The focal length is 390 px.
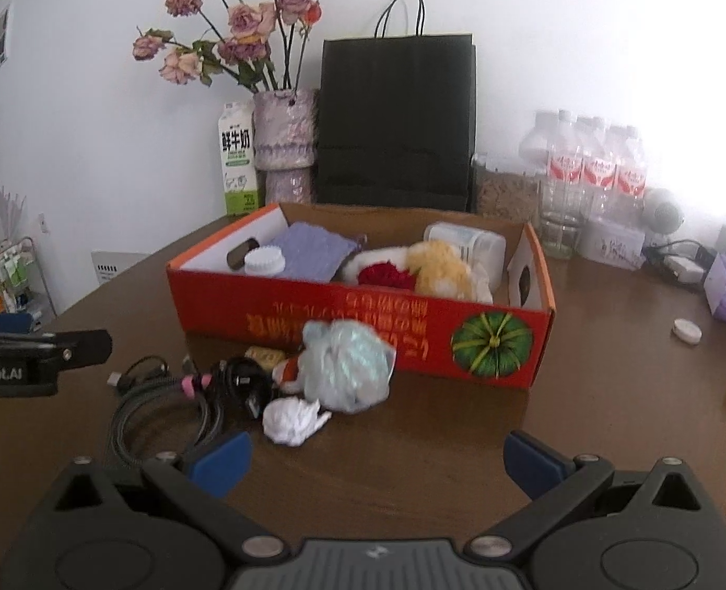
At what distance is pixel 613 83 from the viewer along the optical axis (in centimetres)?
49.9

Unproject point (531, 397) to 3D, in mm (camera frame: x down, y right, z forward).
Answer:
(75, 128, 267)

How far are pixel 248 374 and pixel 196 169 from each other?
777 millimetres

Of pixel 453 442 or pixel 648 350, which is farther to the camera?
pixel 648 350

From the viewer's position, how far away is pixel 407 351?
28.8cm

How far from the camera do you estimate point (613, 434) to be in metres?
0.23

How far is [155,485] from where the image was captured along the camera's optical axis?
68 mm

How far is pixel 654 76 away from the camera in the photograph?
457 millimetres

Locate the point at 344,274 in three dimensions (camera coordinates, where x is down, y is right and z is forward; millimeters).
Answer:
(-20, -18, 386)

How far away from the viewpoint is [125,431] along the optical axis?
0.24 meters

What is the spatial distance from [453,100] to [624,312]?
1.251 feet

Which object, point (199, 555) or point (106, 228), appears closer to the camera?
point (199, 555)

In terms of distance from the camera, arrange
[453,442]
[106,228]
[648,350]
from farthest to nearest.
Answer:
[106,228] > [648,350] > [453,442]

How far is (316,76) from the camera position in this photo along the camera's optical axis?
0.68m

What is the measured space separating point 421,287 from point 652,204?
500 millimetres

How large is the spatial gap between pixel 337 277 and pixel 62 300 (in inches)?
66.11

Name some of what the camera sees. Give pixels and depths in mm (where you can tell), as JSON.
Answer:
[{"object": "pale plastic bag", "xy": [349, 366], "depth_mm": 239}, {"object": "white cap", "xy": [687, 331], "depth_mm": 329}, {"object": "coiled black cable", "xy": [164, 418]}, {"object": "red cardboard box", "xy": [326, 313], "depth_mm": 293}]

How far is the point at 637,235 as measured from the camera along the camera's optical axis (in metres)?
0.48
